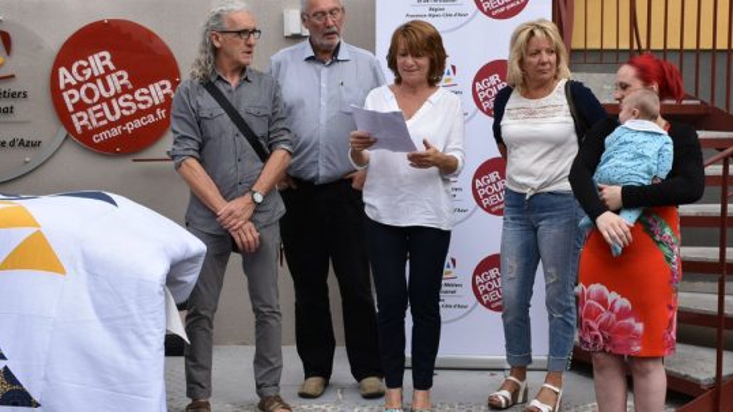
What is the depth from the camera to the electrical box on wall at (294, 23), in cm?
577.0
